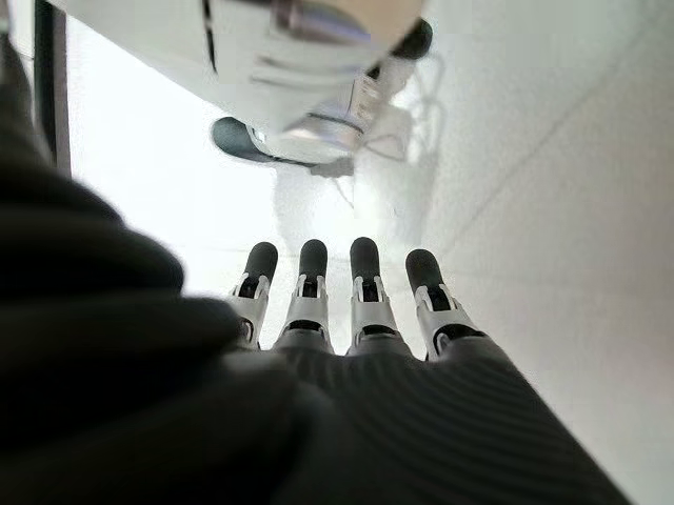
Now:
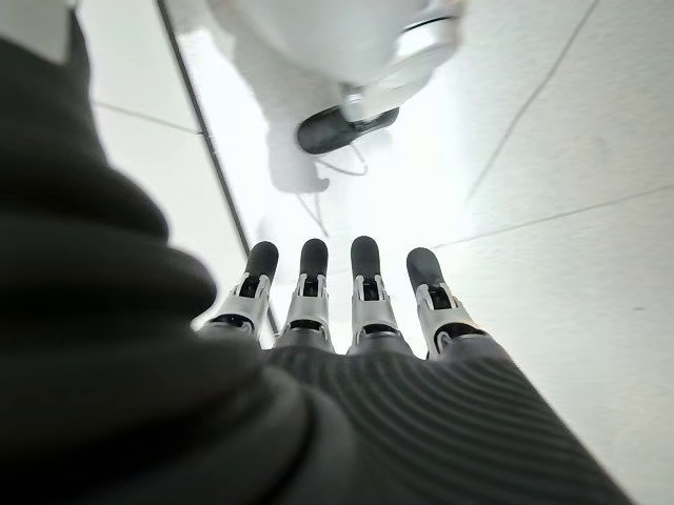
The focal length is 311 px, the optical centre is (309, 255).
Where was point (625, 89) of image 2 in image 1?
[425, 179]
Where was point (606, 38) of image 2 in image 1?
[425, 129]
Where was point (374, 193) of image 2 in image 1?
[206, 188]
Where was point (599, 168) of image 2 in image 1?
[386, 237]
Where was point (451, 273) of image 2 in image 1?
hidden
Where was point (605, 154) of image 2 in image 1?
[393, 227]
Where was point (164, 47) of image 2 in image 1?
out of view
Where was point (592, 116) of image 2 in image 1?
[393, 191]
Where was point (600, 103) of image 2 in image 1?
[403, 183]
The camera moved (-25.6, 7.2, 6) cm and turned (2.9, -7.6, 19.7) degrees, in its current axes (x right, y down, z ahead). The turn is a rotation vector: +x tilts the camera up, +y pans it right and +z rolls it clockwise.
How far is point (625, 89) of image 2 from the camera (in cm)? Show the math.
In image 1: (425, 179)
Lens distortion: too large to triangulate
Depth by eye ≈ 45.0 cm
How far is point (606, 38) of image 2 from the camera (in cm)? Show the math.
In image 1: (425, 129)
Lens distortion: too large to triangulate
Depth by eye ≈ 44.2 cm
